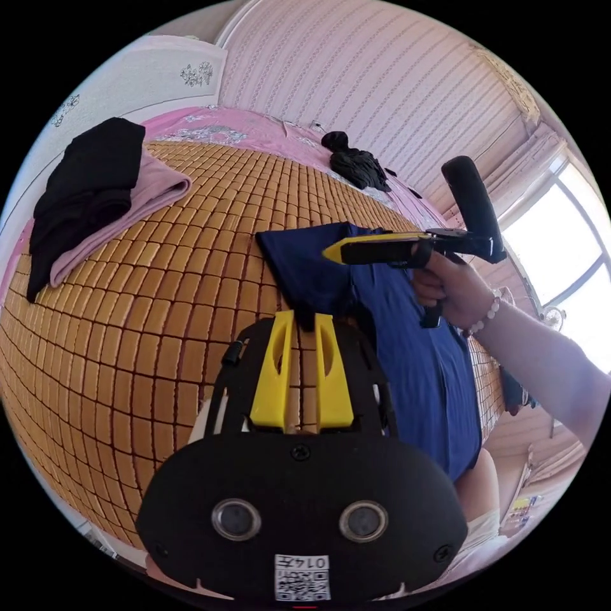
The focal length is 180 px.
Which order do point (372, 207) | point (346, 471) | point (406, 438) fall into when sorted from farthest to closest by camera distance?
point (372, 207) > point (406, 438) > point (346, 471)

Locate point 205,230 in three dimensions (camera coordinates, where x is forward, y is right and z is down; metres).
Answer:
(0.212, -0.144, -0.115)

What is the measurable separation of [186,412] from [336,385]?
0.142 metres

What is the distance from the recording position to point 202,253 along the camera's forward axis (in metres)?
0.197

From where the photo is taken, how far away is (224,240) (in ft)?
0.711

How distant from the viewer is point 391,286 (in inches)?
12.59

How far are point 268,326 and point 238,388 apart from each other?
0.137 ft

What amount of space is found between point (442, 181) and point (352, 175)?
1699 mm

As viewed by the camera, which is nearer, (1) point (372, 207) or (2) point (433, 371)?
(2) point (433, 371)

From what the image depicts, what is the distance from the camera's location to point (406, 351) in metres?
0.263

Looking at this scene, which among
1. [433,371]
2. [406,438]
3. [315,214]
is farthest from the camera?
[315,214]

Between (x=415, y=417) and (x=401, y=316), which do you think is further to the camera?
(x=401, y=316)

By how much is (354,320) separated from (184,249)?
0.248m

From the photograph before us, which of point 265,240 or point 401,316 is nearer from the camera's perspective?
point 265,240

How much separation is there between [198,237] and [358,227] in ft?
1.003

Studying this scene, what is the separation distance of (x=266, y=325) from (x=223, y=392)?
4.7 cm

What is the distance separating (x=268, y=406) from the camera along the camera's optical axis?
6.4 centimetres

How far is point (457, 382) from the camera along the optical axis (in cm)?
30.1

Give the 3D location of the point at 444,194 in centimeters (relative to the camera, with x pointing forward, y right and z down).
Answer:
(139.4, 153.7, -132.3)

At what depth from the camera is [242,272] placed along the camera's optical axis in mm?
208

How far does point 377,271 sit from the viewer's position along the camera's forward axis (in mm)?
322

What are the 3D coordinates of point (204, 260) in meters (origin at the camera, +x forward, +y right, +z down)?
(0.194, -0.127, -0.063)

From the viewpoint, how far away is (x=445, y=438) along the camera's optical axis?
0.219 m
